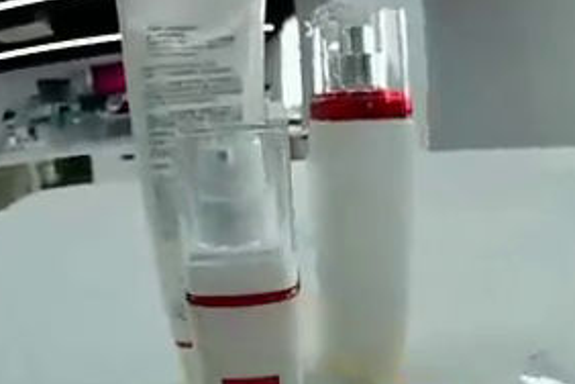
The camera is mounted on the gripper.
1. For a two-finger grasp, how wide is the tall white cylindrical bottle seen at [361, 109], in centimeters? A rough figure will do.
4cm
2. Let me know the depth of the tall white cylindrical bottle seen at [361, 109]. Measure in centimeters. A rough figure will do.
16cm
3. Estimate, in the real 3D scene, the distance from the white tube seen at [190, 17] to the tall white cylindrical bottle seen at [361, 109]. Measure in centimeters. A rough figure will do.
7cm
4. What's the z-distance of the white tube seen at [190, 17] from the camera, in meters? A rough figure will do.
0.15m
